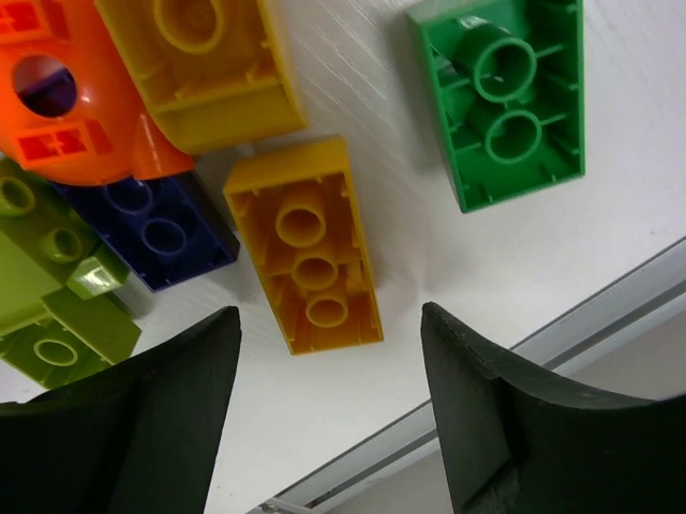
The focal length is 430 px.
distance from camera to the surface at [109, 259]? 12.6 cm
What distance separates the surface at [113, 239] from the camera? 11.9 cm
In this picture, how far from the camera is the surface at [576, 428]? 4.9 cm
How far back from the lens is the surface at [437, 382]? 12.2 cm
how far the surface at [86, 494] from the surface at [595, 372] 22.4 cm
What's the distance from my viewpoint to the surface at [595, 372]? 21.2 cm
Could you estimate how far the surface at [86, 494] is from the camera? 6.4 cm
Find out if the surface at [428, 455] is farther than 21 cm from the camera yes
